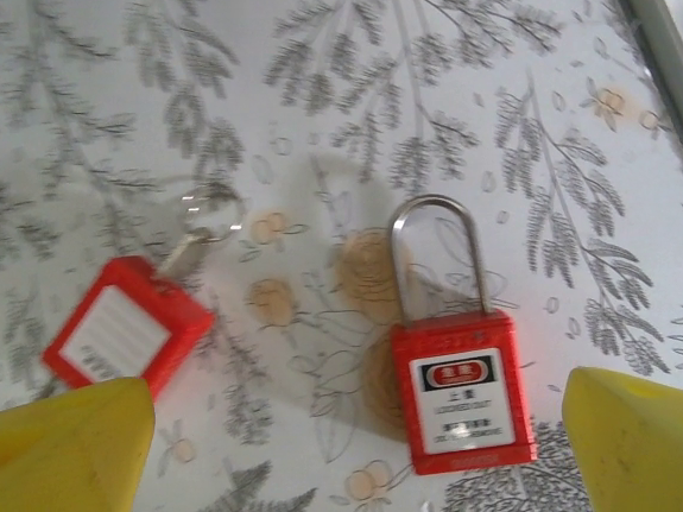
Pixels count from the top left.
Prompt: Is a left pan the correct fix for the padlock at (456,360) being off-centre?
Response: no

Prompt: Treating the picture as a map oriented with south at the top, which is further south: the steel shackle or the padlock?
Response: the steel shackle

